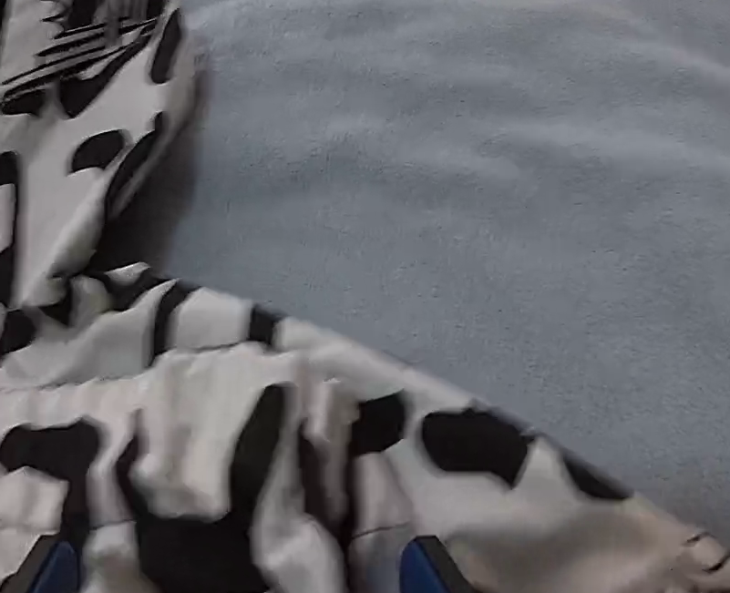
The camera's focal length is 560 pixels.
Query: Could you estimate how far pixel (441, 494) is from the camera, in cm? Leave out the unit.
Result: 11.6
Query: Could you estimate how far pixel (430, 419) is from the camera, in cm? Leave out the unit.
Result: 12.6
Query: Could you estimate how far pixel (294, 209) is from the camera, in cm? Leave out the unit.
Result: 18.8
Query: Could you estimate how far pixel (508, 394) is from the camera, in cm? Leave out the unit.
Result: 12.5
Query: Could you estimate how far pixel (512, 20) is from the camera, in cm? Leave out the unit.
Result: 21.7
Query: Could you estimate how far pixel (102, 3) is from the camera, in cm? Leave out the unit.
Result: 22.6
